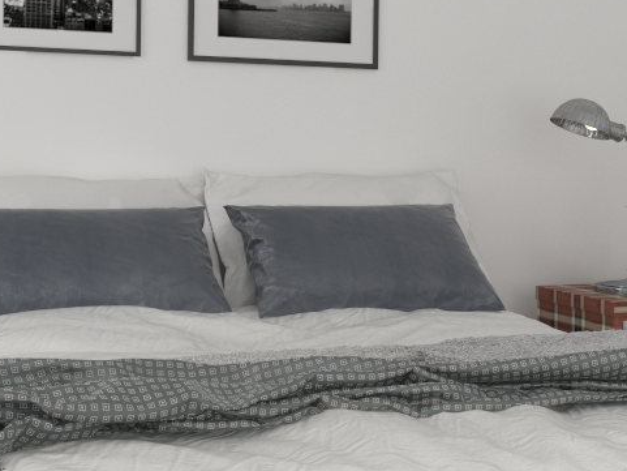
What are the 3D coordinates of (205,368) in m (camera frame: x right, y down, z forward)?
(-0.22, 0.27, 2.42)

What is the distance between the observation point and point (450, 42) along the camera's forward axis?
14.4ft

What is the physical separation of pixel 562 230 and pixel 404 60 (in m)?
0.96

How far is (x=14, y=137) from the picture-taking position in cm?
386

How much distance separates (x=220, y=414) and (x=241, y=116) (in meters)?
2.03

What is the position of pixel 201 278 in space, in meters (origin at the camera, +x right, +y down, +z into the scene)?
(-0.33, 0.12, 3.43)

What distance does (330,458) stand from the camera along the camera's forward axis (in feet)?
6.58

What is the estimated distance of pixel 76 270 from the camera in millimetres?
3301

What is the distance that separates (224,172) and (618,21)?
1803 millimetres

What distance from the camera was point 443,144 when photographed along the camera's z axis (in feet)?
14.5

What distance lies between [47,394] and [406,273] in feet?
5.57

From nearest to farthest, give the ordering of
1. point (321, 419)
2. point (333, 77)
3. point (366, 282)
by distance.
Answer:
1. point (321, 419)
2. point (366, 282)
3. point (333, 77)

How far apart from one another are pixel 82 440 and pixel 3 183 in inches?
66.3

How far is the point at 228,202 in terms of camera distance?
3.89 metres

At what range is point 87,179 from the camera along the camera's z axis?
395cm

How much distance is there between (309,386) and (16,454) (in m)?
0.59

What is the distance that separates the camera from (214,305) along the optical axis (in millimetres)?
3412

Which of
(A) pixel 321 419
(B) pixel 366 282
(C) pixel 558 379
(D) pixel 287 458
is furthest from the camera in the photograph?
(B) pixel 366 282

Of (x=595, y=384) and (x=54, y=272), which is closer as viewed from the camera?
(x=595, y=384)

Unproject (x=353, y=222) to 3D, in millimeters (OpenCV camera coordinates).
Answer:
(131, -43, 3724)

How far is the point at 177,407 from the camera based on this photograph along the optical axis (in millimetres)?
2162

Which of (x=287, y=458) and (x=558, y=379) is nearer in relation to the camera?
(x=287, y=458)

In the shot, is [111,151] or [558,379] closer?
[558,379]
